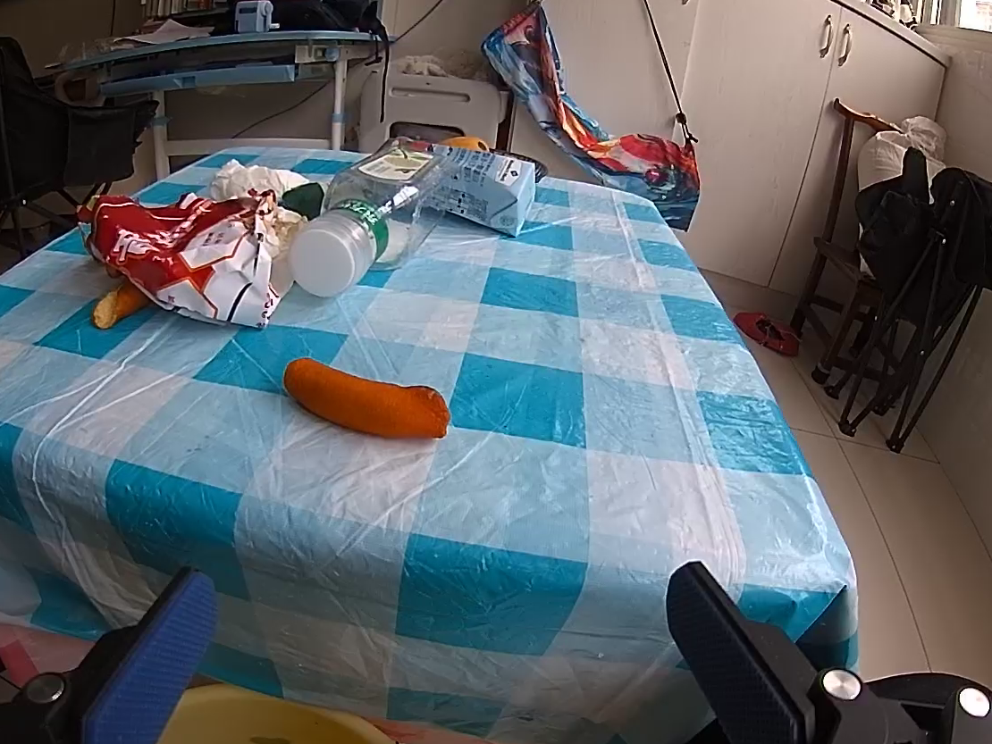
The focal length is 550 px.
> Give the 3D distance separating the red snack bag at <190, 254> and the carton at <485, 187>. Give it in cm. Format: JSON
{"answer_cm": 22.1}
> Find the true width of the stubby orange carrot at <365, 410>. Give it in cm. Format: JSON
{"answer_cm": 2.0}
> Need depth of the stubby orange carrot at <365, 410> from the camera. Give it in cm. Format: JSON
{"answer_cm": 19.9}
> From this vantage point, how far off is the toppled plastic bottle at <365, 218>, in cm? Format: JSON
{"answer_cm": 27.8}
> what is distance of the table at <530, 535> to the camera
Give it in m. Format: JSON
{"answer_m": 0.169}
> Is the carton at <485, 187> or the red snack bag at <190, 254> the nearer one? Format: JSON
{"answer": "red snack bag"}
